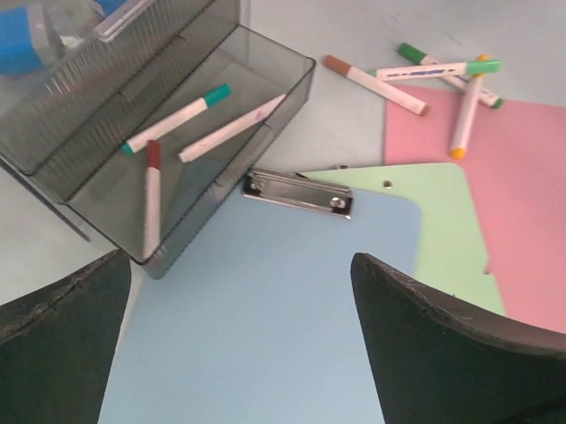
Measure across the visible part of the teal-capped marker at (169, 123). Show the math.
True span ≈ 12.2 cm
Opposite edges: (123, 151), (229, 88)
Span in the image = √((229 − 123)² + (151 − 88)²) = 123 px
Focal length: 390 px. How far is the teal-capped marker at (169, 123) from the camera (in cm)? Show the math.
Distance from the camera = focal length × true span / span in the image = 390 × 12.2 / 123 = 38.7 cm
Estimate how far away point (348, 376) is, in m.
0.296
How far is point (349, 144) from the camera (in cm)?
38.6
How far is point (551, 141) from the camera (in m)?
0.386
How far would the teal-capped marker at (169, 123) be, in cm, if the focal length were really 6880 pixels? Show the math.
Distance from the camera = focal length × true span / span in the image = 6880 × 12.2 / 123 = 682.4 cm
